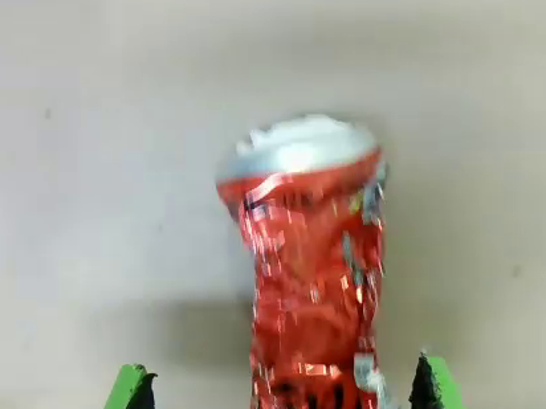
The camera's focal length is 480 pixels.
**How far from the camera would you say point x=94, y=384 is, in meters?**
~0.189m

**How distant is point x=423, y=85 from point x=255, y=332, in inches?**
~4.2in

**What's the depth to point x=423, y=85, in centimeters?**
~16.9cm

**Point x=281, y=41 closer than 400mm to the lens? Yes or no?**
yes

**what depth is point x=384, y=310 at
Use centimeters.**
~18.2cm

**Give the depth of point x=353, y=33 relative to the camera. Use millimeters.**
~167mm

